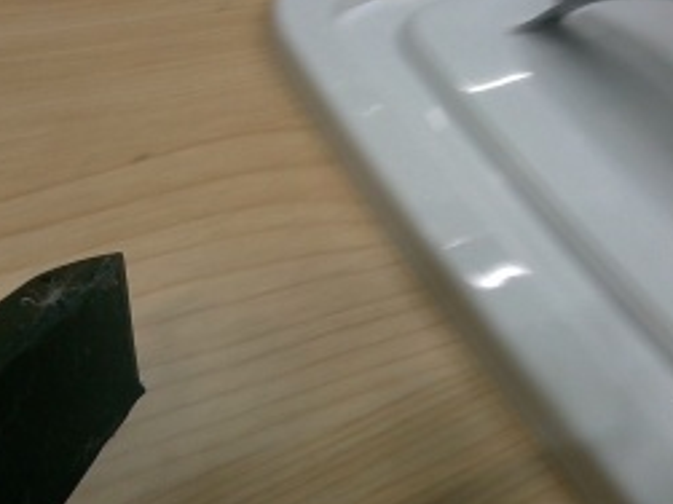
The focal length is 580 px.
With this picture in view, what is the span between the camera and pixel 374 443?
12.2cm

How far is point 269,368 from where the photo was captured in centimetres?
12.9

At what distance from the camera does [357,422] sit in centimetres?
12.4

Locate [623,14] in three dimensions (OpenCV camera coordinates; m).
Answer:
(0.107, -0.088, 0.212)

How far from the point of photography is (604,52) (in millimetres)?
199

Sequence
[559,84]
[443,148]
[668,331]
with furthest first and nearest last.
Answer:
1. [559,84]
2. [443,148]
3. [668,331]

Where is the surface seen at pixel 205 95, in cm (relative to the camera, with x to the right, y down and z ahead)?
(-3.8, -4.6, 17.3)

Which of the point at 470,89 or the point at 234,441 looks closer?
the point at 234,441

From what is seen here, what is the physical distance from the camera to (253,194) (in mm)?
154

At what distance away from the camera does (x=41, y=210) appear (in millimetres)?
146

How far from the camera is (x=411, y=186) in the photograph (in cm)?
15.8

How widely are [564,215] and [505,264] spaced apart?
26mm

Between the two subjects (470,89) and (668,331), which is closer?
(668,331)

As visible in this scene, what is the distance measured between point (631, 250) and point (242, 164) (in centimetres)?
10.8

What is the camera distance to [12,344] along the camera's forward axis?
6.3 centimetres

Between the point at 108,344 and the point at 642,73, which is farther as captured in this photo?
the point at 642,73

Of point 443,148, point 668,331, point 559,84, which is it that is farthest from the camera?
point 559,84

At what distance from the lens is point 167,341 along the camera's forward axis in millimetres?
130

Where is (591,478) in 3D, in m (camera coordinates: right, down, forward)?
(0.054, 0.048, 0.121)

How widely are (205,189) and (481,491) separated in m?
0.099

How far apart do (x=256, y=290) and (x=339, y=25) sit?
10.2 centimetres

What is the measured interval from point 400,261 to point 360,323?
0.067ft

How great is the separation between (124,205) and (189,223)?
17 millimetres
